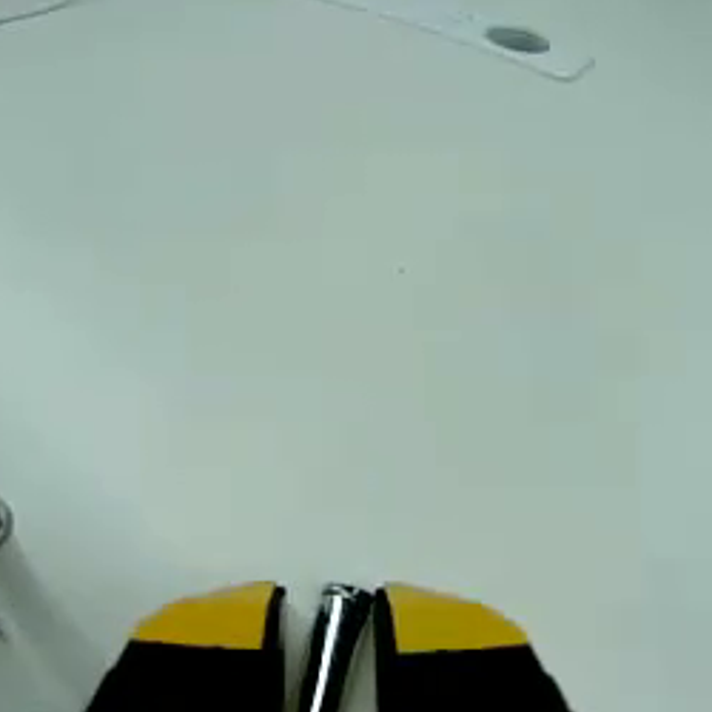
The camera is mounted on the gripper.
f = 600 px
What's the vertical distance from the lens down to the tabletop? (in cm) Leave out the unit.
14
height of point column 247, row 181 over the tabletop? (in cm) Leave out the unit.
0
